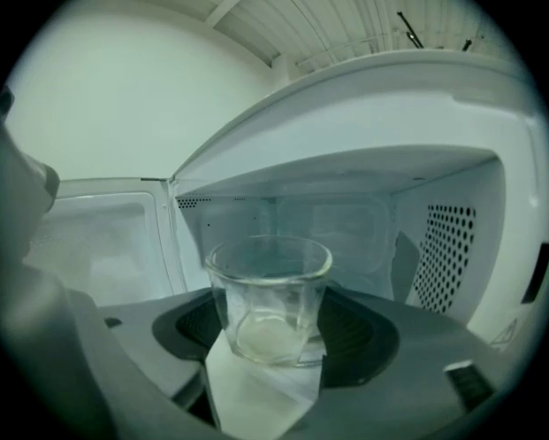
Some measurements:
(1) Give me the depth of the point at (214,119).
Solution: 0.747 m
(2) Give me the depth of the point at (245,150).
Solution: 0.062 m
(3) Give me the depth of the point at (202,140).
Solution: 0.708 m
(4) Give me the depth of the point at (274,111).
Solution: 0.047 m
